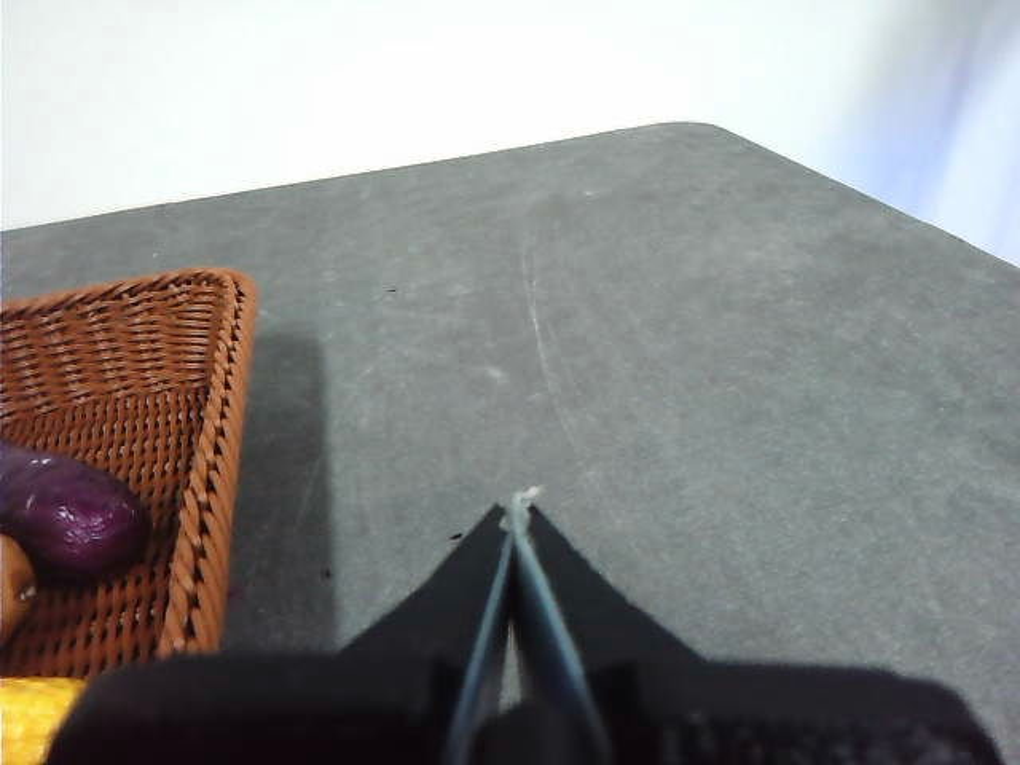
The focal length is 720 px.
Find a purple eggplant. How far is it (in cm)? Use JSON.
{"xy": [62, 515], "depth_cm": 25.3}
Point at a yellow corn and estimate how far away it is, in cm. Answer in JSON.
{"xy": [37, 698], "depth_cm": 19.9}
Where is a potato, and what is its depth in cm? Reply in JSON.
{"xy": [11, 585], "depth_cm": 23.2}
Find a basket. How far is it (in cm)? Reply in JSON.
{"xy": [144, 415], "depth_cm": 36.6}
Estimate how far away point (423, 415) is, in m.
0.37
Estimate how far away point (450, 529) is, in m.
0.30
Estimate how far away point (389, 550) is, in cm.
29.1
